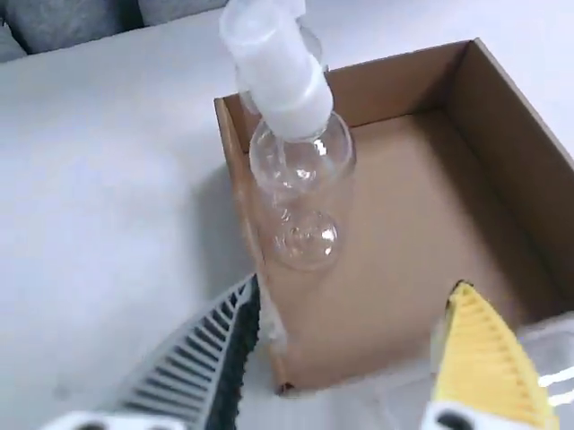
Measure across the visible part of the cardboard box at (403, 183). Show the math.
Real size ≈ 14.9 cm
Endpoints: (376, 61), (435, 320)
Size in the image = √((435 − 376)² + (320 − 61)²) = 266 px
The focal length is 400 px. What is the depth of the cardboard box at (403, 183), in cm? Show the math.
Depth = focal length × real size ÷ size in the image = 400 × 14.9 ÷ 266 = 22.4 cm
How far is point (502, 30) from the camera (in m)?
0.310
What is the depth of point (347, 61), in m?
0.300
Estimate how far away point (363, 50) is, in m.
0.304
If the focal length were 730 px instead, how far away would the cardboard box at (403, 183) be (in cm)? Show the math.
Depth = focal length × real size ÷ size in the image = 730 × 14.9 ÷ 266 = 40.9 cm
